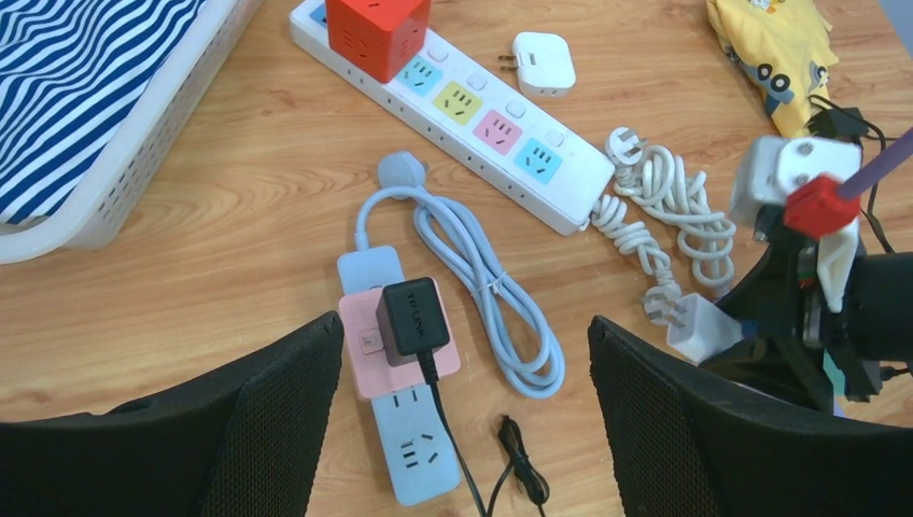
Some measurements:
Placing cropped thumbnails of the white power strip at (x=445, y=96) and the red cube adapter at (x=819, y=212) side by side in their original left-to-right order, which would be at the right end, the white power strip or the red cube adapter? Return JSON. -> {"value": "the red cube adapter"}
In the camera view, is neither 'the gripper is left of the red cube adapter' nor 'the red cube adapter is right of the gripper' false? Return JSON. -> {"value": "yes"}
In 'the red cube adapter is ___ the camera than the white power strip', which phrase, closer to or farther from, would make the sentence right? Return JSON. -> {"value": "closer to"}
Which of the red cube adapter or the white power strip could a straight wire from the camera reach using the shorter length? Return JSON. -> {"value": "the red cube adapter"}
